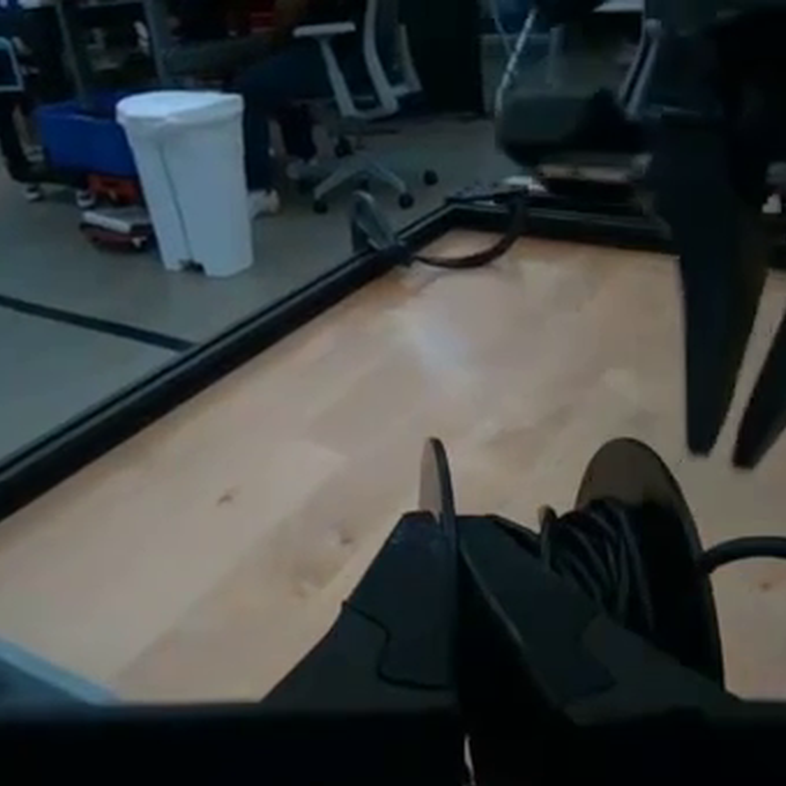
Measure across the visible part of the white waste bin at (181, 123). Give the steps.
Actual span ≈ 38.2 cm
Edge pixels: (142, 187), (244, 179)
Span in the image = √((244 − 142)² + (187 − 179)²) = 102 px
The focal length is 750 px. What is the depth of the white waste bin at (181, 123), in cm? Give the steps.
Depth = focal length × actual span / span in the image = 750 × 38.2 / 102 = 280.9 cm
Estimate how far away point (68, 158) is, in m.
3.224
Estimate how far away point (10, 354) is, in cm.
243.6
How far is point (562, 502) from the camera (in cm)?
35.4
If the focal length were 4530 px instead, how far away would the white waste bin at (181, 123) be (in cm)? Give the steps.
Depth = focal length × actual span / span in the image = 4530 × 38.2 / 102 = 1696.5 cm
